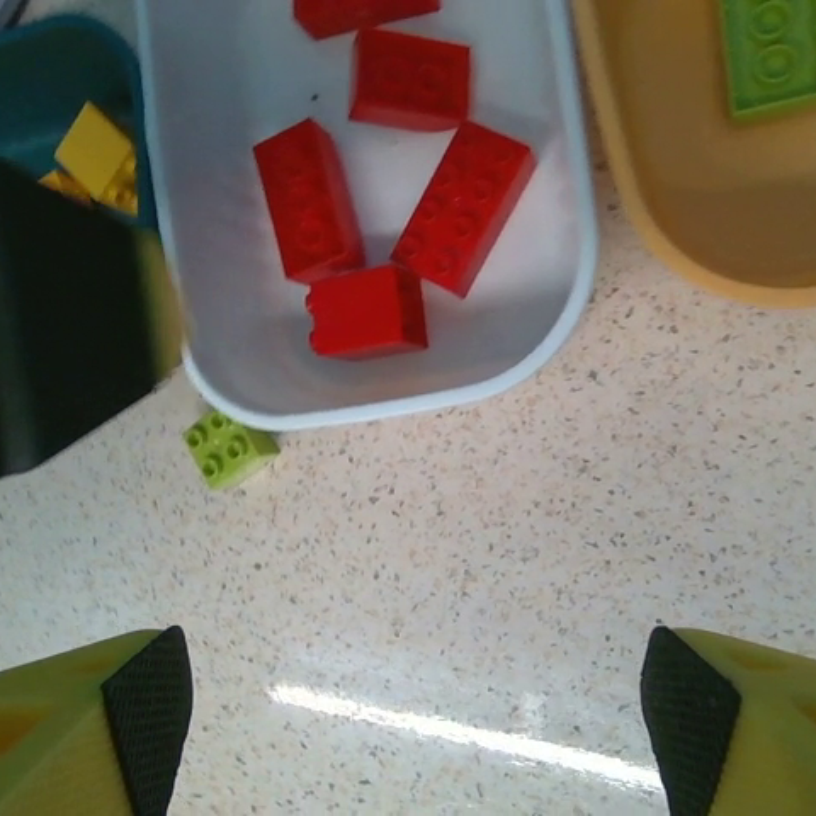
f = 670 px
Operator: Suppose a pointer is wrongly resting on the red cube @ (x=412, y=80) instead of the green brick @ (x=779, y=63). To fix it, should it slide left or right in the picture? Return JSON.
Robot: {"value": "right"}
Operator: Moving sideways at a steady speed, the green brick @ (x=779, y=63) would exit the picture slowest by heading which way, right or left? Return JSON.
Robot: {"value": "left"}
